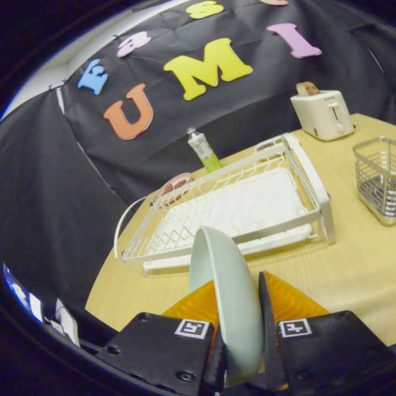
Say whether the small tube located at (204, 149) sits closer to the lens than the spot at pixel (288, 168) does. no
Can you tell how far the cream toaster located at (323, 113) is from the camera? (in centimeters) 32.9 centimeters
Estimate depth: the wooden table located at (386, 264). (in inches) 3.9 inches
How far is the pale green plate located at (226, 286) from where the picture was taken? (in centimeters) 8.8 centimeters
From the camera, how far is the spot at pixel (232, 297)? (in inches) 3.2 inches
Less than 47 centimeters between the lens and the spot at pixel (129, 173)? no
